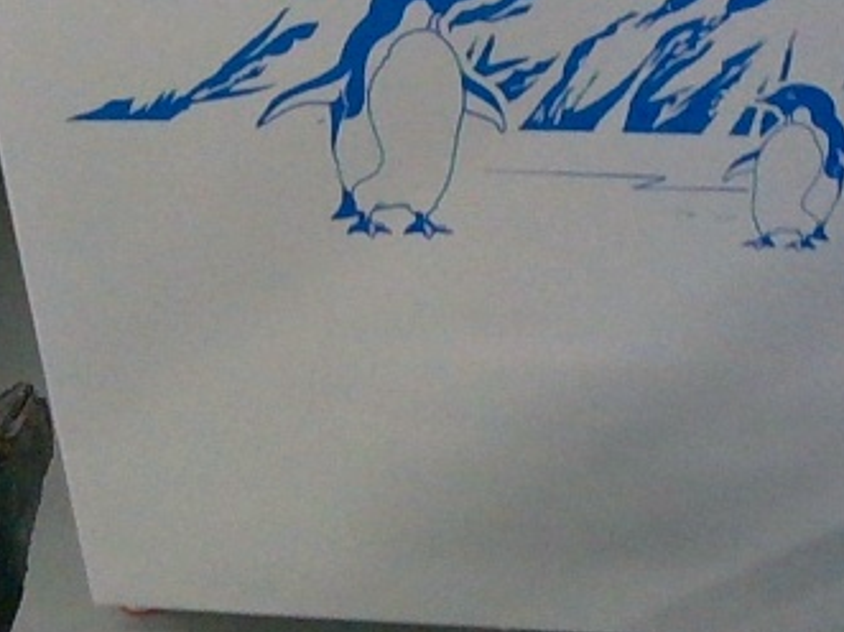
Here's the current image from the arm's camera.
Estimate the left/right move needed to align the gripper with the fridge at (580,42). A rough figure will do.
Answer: right 3 inches
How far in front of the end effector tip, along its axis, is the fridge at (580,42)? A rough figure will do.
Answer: 11 inches
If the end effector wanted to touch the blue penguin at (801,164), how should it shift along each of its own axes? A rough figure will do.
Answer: right 7 inches; down 5 inches; forward 11 inches
